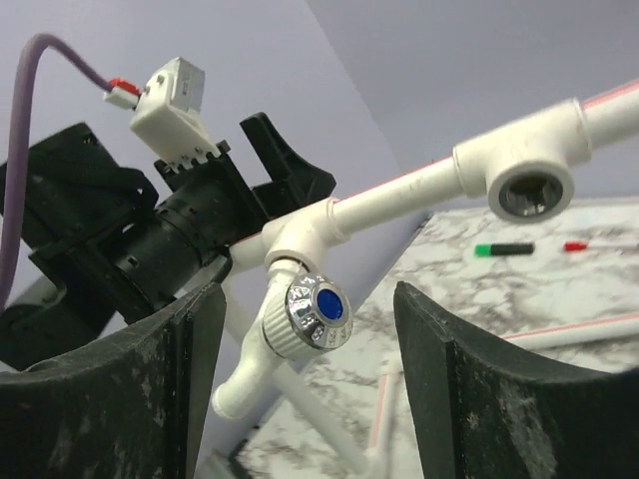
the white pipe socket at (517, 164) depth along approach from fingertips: 6 cm
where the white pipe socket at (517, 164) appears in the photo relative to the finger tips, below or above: above
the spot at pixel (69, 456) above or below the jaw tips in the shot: below
